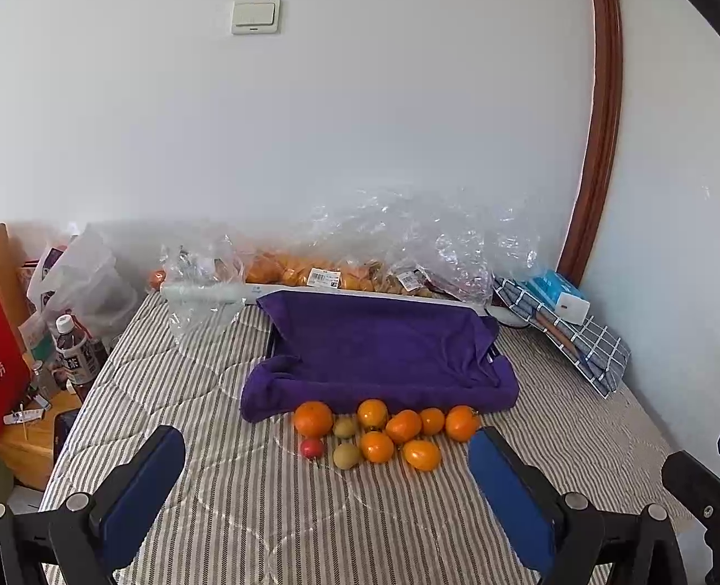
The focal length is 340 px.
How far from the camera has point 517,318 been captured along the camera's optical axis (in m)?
0.605

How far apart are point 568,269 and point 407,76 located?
24.47 inches

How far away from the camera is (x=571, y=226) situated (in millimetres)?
764

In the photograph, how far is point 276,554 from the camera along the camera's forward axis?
0.216m

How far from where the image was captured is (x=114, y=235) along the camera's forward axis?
0.594 metres

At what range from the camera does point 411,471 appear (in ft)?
1.040

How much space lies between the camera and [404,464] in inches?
12.82

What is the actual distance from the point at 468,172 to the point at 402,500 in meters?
0.629

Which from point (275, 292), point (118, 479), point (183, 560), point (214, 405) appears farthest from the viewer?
point (275, 292)

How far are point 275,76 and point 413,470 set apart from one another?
0.660 meters

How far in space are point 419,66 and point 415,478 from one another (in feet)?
2.249

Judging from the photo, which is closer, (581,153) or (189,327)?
(189,327)

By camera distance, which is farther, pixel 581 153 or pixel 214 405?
pixel 581 153

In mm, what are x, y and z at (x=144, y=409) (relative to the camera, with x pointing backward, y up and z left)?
(-323, -133, 253)

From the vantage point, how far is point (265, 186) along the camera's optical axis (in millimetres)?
618

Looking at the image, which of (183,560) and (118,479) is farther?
(183,560)

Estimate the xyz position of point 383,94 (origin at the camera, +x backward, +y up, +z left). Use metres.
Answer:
(-0.576, 0.382, -0.053)

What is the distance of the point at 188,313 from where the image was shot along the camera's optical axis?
439 millimetres

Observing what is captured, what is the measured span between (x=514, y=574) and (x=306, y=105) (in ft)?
2.448

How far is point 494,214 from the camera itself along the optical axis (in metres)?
0.573

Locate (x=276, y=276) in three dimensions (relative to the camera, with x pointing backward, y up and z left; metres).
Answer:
(-0.618, 0.032, 0.153)

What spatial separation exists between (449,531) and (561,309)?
507 mm

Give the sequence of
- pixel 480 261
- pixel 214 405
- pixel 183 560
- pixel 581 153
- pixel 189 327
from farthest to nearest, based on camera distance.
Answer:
pixel 581 153
pixel 480 261
pixel 189 327
pixel 214 405
pixel 183 560
